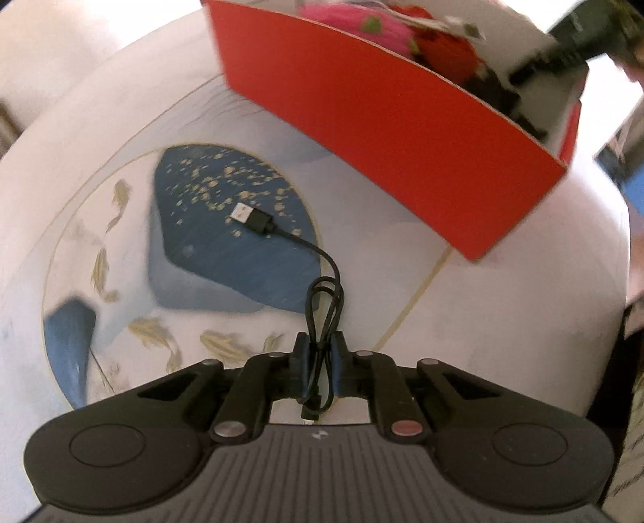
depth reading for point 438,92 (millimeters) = 111
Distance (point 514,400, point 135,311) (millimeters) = 215
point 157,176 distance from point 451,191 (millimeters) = 223
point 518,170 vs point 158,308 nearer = point 518,170
